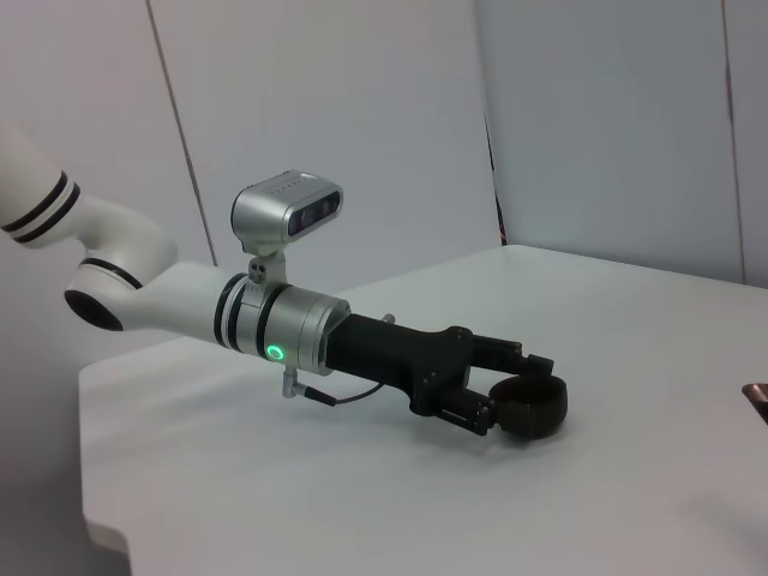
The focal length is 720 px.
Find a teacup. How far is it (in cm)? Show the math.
Location: (532, 405)
Edges: (496, 414), (567, 400)
Size in pixels = sqrt((567 - 496)^2 + (414 - 400)^2) = 72 px
Physical size: about 4.6 cm
Distance = focal length * physical size / size in pixels = 720 * 4.6 / 72 = 46.0 cm
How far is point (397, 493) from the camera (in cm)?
43.9
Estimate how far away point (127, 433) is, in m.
0.605
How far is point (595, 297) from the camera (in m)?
0.737
